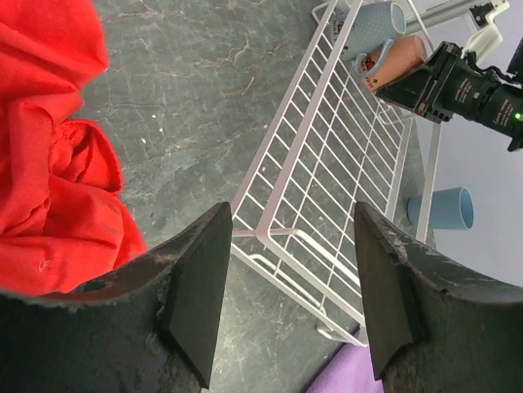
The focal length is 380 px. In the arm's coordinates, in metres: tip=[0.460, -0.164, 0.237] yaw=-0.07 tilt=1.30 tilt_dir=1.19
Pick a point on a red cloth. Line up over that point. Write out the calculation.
Red cloth: at (33, 120)
Spot straight below the gripper: (105, 234)
Gap right in the image ≈ -0.056 m
Gap up in the image ≈ 0.068 m
Image right, in the arm's axes = (cos(yaw), sin(yaw)) = (cos(-0.07), sin(-0.07)) = (0.998, -0.070)
Image up, in the arm's axes = (-sin(yaw), cos(yaw)) = (0.070, 0.998)
Move = gap right * image right + gap up * image up = -0.056 * (0.998, -0.070) + 0.068 * (0.070, 0.998) = (-0.051, 0.072) m
New position = tip + move = (0.460, -0.164) + (-0.051, 0.072) = (0.409, -0.092) m
Distance to move = sqrt((-0.051)^2 + 0.072^2) = 0.088 m
Lined up already (within 0.02 m)? 0.088 >= 0.02, so no
